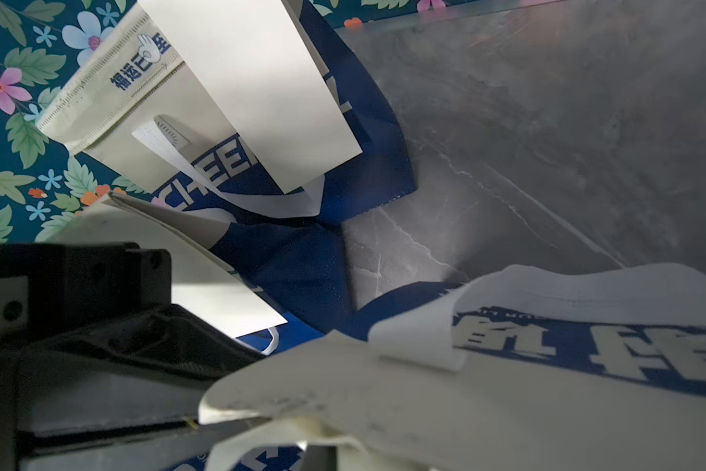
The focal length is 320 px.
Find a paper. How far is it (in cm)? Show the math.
Position in the image: (231, 28)
Opposite edges: (212, 98), (299, 32)
Size in pixels = √((299 - 212)² + (98 - 32)²) = 109 px
Actual size ≈ 6.8 cm
Distance = focal length · actual size / size in pixels = 320 · 6.8 / 109 = 20.0 cm
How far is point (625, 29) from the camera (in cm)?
29.9
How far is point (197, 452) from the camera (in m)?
0.096
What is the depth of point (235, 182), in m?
0.274
